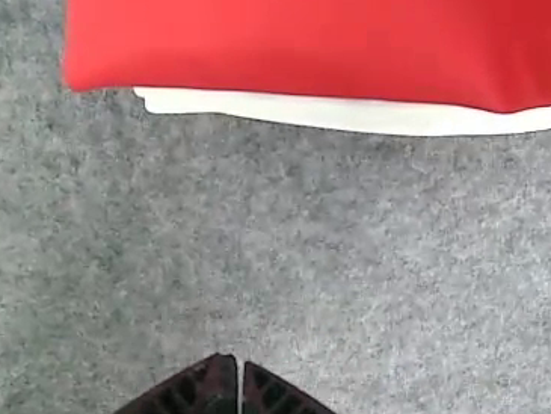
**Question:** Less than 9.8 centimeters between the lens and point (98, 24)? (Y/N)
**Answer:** N

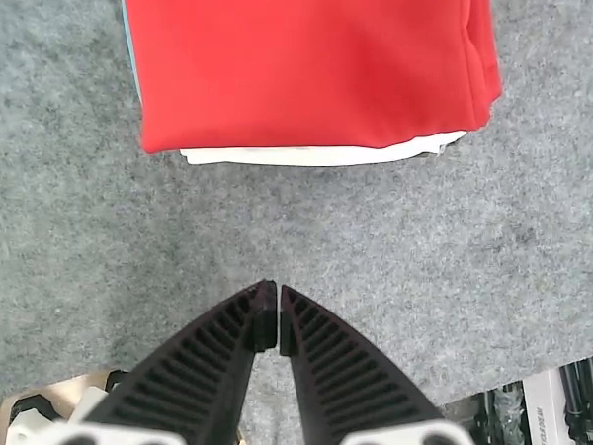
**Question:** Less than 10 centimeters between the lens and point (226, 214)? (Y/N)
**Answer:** N

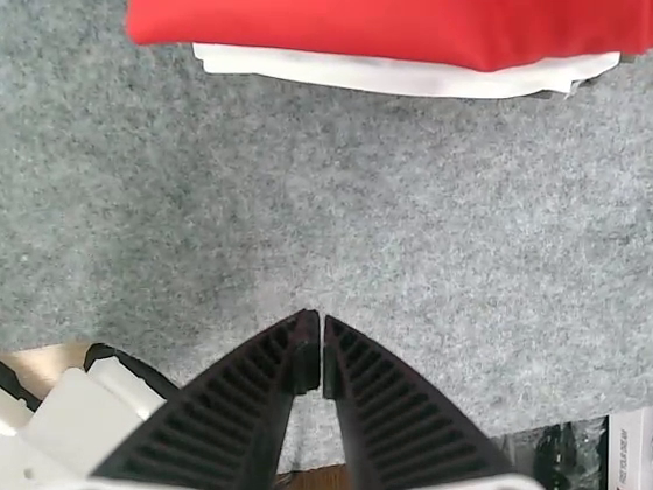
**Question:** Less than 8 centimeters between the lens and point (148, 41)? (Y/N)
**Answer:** N

